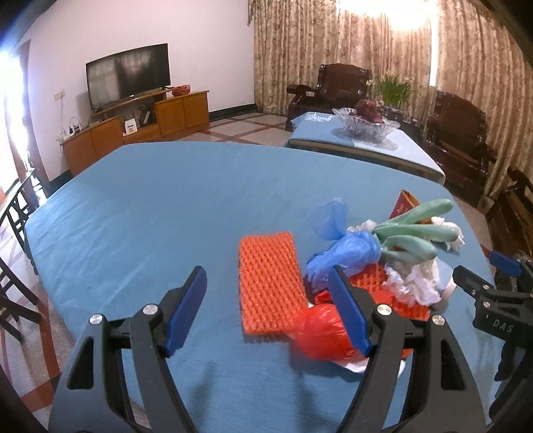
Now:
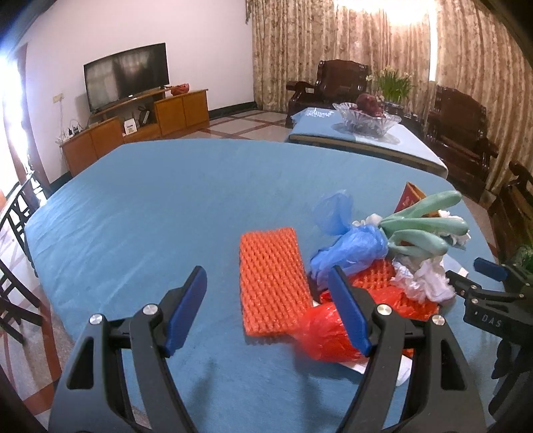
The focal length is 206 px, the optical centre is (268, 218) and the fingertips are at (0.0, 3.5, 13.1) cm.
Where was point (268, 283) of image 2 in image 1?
[265, 285]
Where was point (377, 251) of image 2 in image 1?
[370, 256]
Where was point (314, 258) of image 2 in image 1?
[310, 261]
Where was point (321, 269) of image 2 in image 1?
[317, 273]
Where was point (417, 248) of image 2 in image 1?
[409, 254]
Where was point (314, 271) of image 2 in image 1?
[310, 274]
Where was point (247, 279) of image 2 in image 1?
[246, 281]
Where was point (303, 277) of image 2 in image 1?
[299, 279]
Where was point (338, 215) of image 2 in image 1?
[334, 221]
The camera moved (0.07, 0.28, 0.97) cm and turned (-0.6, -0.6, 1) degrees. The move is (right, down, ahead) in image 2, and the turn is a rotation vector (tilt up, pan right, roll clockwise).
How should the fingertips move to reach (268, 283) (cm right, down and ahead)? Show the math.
Match in image 1: (265, 285)
Lens distortion: small
Without the rotation = (265, 285) rotated by (0.6, 0.6, -1) degrees = (268, 283)
Disparity in x = 268 - 268 = 0 px, too small to triangulate
Estimated depth ≈ 20.0 cm
Right of the camera ≈ 0.0 cm
Down from the camera ≈ 6.5 cm
From the fingertips = (right, down, depth) - fingertips = (0.0, 6.5, 20.0) - (0.0, 3.5, 13.1) = (0.0, 3.0, 6.9) cm
Would the fingertips close on that exact spot? no
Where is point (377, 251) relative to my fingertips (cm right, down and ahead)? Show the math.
Match in image 1: (370, 256)
Lens distortion: too large to triangulate
Estimated depth ≈ 17.5 cm
Right of the camera ≈ 10.5 cm
Down from the camera ≈ 3.2 cm
From the fingertips = (right, down, depth) - fingertips = (10.5, 3.2, 17.5) - (0.0, 3.5, 13.1) = (10.5, -0.3, 4.4) cm
Would the fingertips close on that exact spot? no
